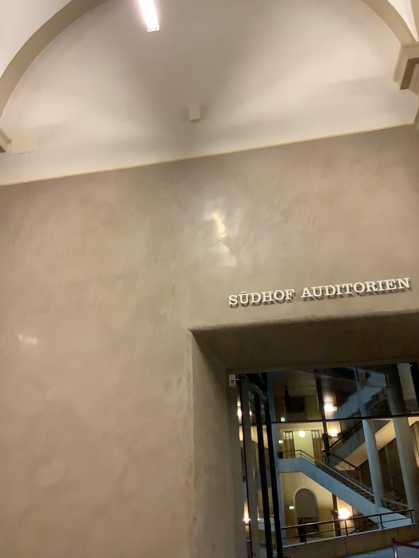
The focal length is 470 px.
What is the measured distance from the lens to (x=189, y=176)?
149 inches

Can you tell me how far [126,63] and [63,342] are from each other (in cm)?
274

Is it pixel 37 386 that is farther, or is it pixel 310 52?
pixel 310 52

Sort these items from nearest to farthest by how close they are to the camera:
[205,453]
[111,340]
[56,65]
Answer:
1. [205,453]
2. [111,340]
3. [56,65]

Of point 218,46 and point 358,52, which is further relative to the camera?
point 218,46

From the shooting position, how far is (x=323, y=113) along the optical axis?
379 centimetres

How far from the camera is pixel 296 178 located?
3.60 m

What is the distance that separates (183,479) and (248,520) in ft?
2.86

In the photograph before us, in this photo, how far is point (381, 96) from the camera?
3742 millimetres

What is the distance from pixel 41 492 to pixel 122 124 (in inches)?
118

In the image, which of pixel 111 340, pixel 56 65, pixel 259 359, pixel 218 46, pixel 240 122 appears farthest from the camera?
pixel 56 65

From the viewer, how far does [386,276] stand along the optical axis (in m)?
3.17

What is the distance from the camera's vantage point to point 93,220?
3795mm

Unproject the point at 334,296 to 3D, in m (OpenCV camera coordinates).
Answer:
(0.86, 0.16, 3.17)

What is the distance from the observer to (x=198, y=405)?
10.6 feet

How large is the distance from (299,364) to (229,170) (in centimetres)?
164

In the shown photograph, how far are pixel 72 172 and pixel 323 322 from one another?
2465mm

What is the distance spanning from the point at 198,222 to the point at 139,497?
1958 millimetres

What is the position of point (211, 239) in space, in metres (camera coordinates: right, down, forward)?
(0.02, -0.25, 3.53)

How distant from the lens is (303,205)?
350 centimetres

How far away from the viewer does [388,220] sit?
3328mm

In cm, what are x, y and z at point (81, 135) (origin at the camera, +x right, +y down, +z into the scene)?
(-115, -124, 419)

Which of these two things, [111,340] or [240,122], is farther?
[240,122]
